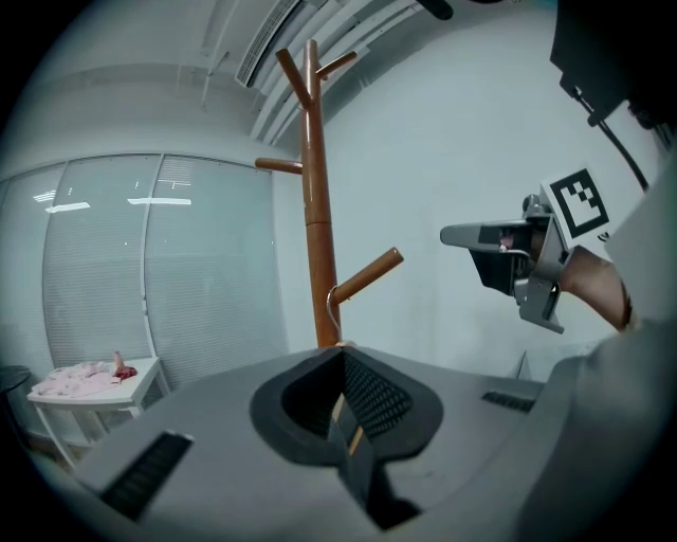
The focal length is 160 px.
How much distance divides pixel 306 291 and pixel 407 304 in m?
0.829

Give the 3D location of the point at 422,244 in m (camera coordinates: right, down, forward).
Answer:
(0.397, -0.125, 0.715)

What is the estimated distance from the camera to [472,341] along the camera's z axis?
0.563 m

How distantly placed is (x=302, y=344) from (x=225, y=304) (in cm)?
66.9

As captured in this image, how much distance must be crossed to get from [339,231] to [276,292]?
0.729m

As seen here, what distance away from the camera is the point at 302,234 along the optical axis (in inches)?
56.62

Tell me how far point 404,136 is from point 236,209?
1.304m

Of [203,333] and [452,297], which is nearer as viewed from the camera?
[452,297]

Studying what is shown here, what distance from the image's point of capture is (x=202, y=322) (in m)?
0.871

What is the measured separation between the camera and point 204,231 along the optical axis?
0.942 meters

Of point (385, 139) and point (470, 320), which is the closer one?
point (470, 320)

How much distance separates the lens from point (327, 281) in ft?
0.533

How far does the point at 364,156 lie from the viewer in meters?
0.919

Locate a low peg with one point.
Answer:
(368, 273)

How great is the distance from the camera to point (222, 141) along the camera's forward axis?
3.309 feet

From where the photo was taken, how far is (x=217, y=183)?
1.009 metres

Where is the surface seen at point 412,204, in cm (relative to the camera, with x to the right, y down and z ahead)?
(36.3, -33.0, 73.5)

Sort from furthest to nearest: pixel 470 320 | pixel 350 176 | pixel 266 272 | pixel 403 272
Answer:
pixel 266 272, pixel 350 176, pixel 403 272, pixel 470 320
